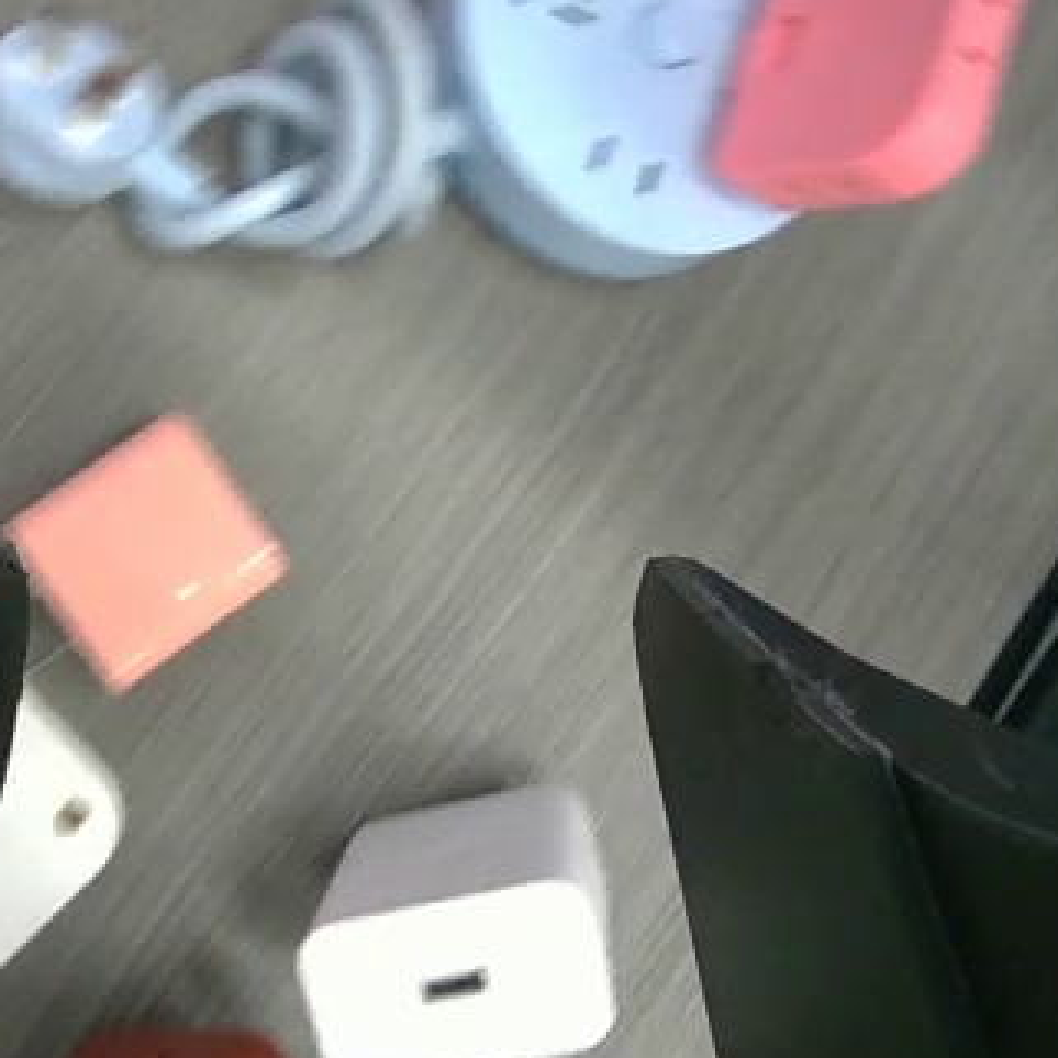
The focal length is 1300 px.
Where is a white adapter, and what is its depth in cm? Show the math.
Location: (453, 957)
Endpoints: (297, 971), (604, 910)
Apparent size = √((604 − 297)² + (971 − 910)²) = 313 px
Real size ≈ 5.8 cm
Depth = focal length × real size ÷ apparent size = 1300 × 5.8 ÷ 313 = 24.1 cm
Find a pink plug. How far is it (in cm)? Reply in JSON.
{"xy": [878, 51], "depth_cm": 25.6}
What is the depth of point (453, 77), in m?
0.283
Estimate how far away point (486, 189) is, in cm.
29.4
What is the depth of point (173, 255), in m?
0.292
